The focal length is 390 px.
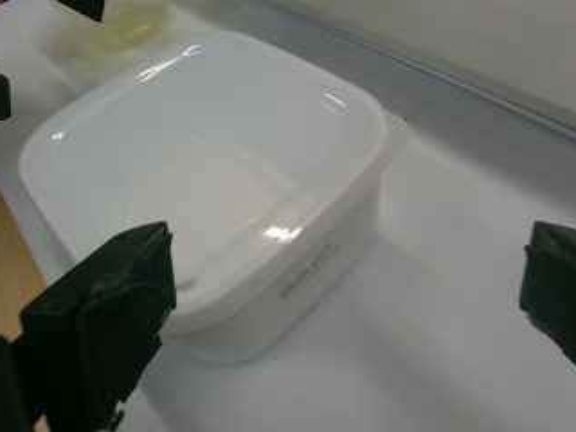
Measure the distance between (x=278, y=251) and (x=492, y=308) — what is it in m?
0.099

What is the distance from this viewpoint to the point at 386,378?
5.88 inches

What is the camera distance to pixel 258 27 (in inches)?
12.13

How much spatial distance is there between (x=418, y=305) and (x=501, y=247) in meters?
0.047

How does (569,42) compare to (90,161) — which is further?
(569,42)

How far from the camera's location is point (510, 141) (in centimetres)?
20.1

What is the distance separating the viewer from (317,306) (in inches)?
6.74

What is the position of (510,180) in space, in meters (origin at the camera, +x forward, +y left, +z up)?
(0.187, -0.111, 0.017)

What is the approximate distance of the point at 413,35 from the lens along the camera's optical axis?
24.2 cm

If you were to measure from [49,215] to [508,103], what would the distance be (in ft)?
0.735

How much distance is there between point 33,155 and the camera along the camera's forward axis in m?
0.155

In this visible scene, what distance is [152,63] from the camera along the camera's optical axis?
173mm

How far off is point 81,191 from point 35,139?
1.44 inches

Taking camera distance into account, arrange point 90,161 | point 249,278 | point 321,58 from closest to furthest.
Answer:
point 249,278
point 90,161
point 321,58

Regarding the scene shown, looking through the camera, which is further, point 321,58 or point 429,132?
point 321,58

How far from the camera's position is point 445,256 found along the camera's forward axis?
17.2 cm

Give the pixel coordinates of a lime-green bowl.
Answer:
(125, 20)

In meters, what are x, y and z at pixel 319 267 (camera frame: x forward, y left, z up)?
(0.165, -0.014, -0.022)
